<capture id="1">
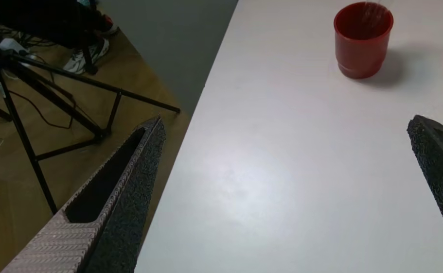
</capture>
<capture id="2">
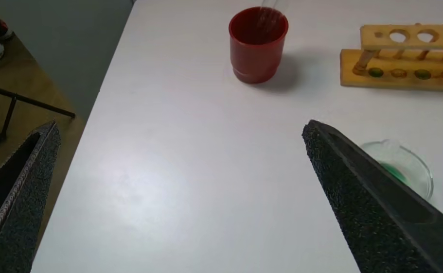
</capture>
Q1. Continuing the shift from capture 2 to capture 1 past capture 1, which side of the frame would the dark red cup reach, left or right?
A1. right

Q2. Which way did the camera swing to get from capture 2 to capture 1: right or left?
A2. left

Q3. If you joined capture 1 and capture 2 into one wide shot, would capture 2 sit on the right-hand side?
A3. yes

